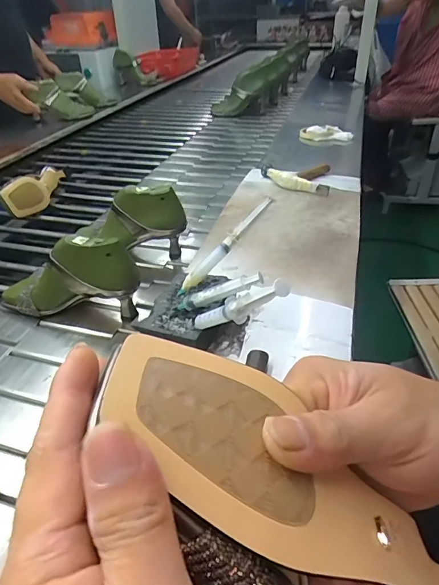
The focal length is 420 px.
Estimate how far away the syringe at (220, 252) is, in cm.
53.1
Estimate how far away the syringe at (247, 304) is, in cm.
40.8
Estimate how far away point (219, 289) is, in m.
0.476
